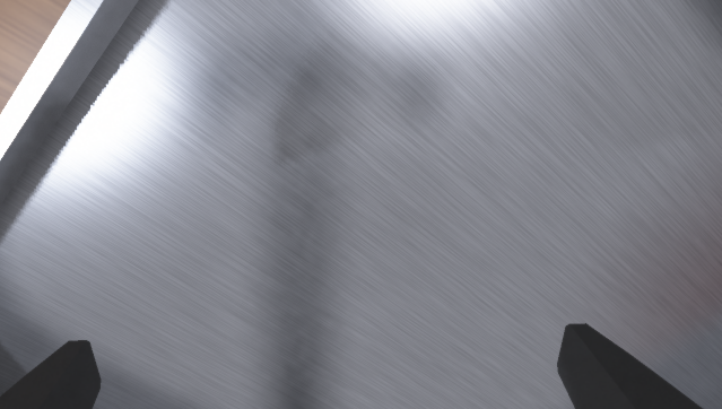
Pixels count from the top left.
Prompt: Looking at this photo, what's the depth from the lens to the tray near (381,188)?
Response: I'd say 17.8 cm.

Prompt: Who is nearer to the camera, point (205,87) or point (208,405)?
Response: Point (205,87), it seems.

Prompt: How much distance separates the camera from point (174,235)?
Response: Roughly 18.0 cm from the viewpoint.

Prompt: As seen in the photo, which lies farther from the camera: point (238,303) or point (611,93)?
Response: Point (238,303) is further away.

